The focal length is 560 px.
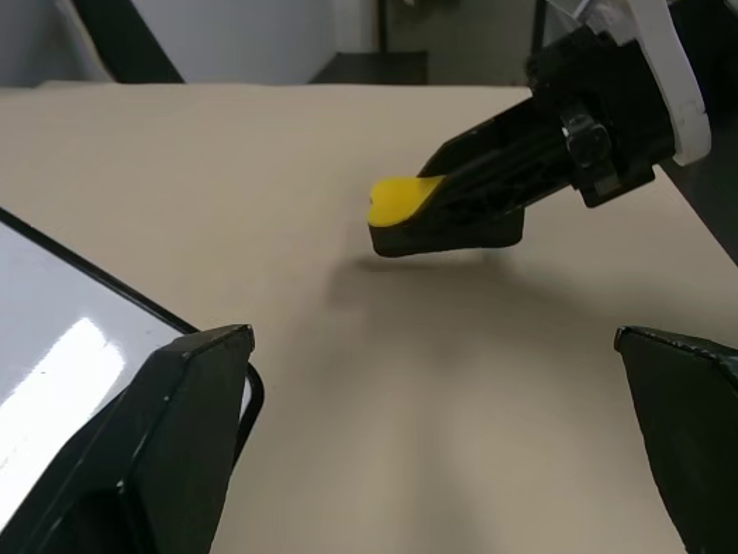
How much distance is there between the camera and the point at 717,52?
179 millimetres

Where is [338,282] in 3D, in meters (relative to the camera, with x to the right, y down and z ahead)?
(-0.014, 0.003, 0.266)

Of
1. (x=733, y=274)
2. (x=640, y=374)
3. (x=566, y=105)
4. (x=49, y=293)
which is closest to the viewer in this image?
(x=640, y=374)

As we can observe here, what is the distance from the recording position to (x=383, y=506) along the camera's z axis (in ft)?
0.54

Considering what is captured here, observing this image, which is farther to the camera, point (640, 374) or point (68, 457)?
point (640, 374)

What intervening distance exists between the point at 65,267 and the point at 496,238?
16.1 centimetres

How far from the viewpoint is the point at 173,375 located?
7.1 cm

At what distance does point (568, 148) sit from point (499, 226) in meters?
0.05

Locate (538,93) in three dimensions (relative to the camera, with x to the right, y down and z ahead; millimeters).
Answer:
(60, -65, 194)

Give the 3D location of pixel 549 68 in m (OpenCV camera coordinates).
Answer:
(0.063, -0.073, 0.192)

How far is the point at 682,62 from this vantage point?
0.17m

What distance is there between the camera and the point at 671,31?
0.548ft

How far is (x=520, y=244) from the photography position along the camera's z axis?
283 millimetres

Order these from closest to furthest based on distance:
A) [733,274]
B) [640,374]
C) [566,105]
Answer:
1. [640,374]
2. [566,105]
3. [733,274]

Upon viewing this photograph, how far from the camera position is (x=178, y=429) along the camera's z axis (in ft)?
0.22

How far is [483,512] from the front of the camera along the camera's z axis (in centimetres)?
16.2

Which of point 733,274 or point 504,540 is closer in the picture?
point 504,540

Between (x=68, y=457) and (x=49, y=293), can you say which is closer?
(x=68, y=457)

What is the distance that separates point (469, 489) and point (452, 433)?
23mm

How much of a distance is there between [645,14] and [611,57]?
1.7cm

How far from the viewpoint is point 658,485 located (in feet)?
0.28

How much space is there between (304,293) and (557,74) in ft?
0.47
